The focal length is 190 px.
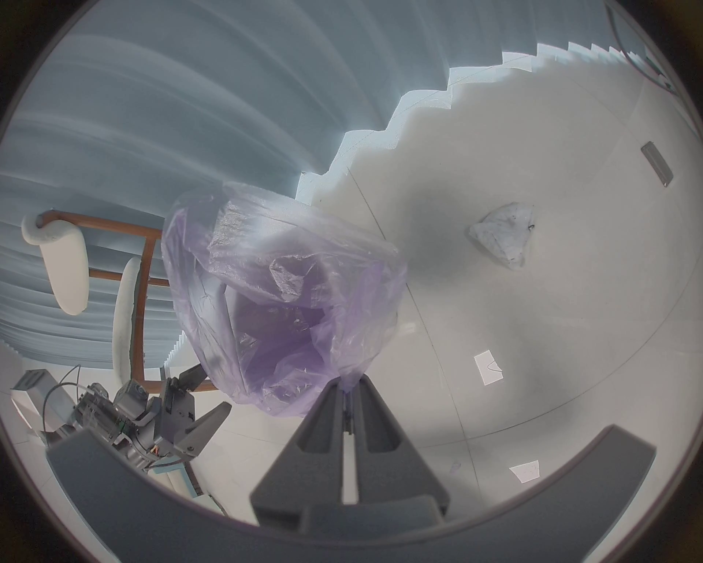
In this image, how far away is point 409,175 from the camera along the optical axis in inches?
15.13

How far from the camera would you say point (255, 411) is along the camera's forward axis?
0.59 metres

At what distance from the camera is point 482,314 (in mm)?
282

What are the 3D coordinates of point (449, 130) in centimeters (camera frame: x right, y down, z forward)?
(22.7, -34.7, 33.1)

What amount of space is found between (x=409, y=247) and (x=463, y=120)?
0.34m

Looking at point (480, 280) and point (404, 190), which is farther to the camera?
point (404, 190)

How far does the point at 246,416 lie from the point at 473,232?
96.2 centimetres

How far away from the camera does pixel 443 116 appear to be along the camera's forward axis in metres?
0.34

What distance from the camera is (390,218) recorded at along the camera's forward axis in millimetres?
404

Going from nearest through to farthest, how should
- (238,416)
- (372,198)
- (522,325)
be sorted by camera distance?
(522,325) → (372,198) → (238,416)

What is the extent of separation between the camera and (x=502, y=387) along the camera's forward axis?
240mm

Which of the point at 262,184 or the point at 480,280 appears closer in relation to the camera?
the point at 480,280

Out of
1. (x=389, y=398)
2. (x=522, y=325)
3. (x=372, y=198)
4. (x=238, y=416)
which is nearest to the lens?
(x=522, y=325)

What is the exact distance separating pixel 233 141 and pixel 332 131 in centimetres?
25.8

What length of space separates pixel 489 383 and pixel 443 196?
0.36 metres

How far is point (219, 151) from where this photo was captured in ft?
1.11

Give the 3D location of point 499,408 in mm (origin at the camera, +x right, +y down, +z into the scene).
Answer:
(257, 219, 233)

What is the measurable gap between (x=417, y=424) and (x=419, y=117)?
2.308ft

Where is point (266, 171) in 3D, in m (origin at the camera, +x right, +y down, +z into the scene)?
(-0.232, -0.303, 0.450)

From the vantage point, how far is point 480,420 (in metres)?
0.25

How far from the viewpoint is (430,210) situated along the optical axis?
0.35 m

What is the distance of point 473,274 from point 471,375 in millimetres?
179

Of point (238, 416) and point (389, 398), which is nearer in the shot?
point (389, 398)
